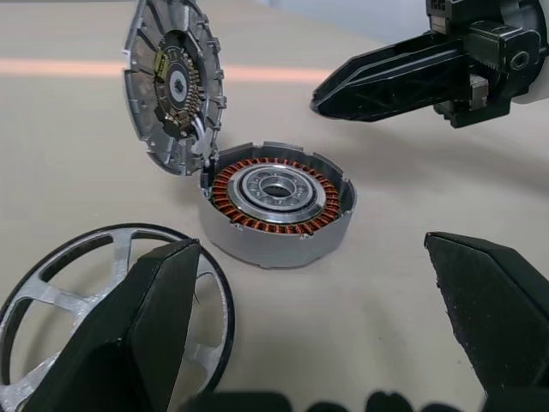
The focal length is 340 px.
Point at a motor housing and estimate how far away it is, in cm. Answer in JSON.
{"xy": [274, 245], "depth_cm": 16.8}
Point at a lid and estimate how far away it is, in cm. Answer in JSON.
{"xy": [171, 81], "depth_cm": 15.7}
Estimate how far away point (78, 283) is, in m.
0.15
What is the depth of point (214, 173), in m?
0.20
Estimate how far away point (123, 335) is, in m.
0.06
